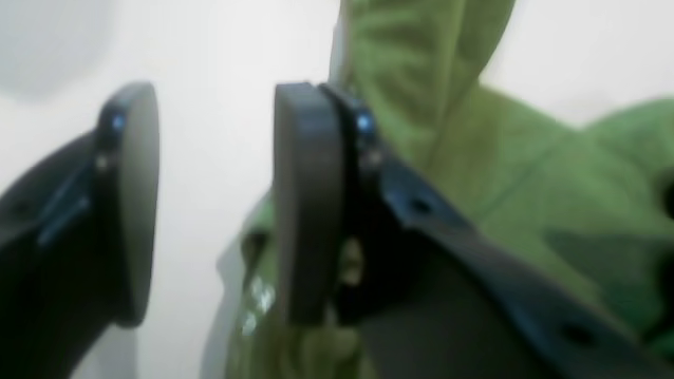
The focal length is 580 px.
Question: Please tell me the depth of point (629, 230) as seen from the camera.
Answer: roughly 28.7 cm

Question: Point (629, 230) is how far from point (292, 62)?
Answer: roughly 17.4 cm

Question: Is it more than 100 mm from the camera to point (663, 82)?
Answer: yes

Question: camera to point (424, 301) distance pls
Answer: roughly 8.2 cm

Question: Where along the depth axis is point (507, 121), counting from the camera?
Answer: roughly 32.2 cm

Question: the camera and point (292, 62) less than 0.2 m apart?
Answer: no

